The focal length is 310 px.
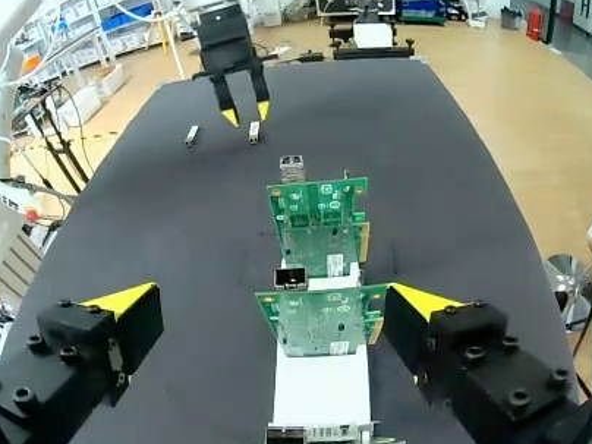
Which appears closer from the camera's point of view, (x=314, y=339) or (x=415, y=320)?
(x=415, y=320)

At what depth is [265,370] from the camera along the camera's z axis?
258 millimetres

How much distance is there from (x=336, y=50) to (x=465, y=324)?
2420mm

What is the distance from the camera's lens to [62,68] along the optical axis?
3657 mm

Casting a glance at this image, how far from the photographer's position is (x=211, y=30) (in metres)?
0.339

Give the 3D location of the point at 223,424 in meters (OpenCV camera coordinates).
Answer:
(-0.060, 0.181, 0.226)

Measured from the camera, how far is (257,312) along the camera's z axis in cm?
29.7

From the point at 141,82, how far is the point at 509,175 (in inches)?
134.01

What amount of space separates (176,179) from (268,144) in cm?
15.4

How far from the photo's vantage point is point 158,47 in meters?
3.604

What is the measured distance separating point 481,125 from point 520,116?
0.413m

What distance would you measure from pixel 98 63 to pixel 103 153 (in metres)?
2.819

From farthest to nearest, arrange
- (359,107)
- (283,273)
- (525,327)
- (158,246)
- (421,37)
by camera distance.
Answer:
(421,37)
(359,107)
(158,246)
(525,327)
(283,273)

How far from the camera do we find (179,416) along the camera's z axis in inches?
9.04

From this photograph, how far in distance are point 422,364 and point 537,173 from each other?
1.836m

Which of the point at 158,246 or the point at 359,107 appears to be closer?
the point at 158,246

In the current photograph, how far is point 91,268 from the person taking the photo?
35.0cm

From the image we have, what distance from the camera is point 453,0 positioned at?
2.797 m

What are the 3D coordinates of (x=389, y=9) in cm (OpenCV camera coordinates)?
(96.9, -208.8, 246.1)

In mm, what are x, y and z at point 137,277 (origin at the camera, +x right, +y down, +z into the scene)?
(-190, 73, 336)

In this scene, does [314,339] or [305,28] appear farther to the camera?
[305,28]

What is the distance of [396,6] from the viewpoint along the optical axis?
9.212ft

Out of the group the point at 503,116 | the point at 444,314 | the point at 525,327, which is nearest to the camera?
the point at 444,314
